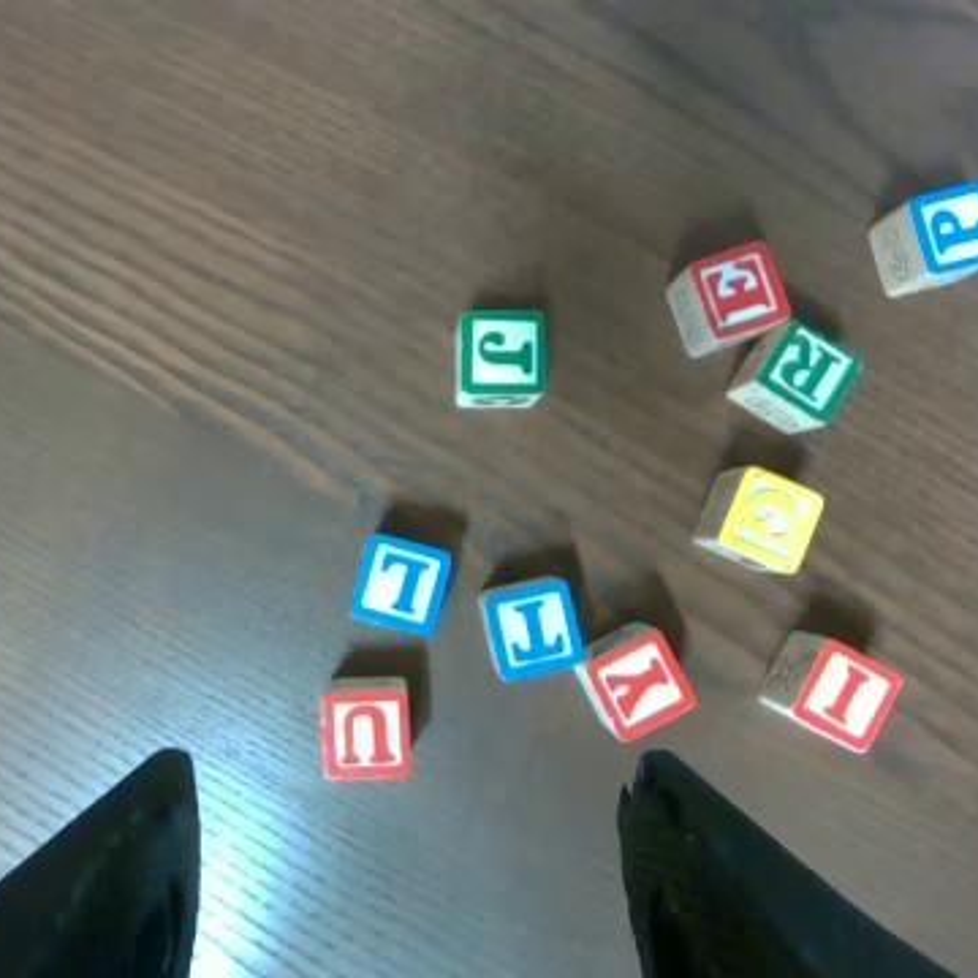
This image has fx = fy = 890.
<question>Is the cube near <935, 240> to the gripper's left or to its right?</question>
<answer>right</answer>
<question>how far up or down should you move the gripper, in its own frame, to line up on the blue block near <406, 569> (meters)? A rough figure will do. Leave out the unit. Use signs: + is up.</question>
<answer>-0.09</answer>
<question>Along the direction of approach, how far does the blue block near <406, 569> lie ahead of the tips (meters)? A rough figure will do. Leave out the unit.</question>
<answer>0.19</answer>
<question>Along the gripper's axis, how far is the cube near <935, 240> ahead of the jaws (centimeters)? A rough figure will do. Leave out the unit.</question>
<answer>25</answer>
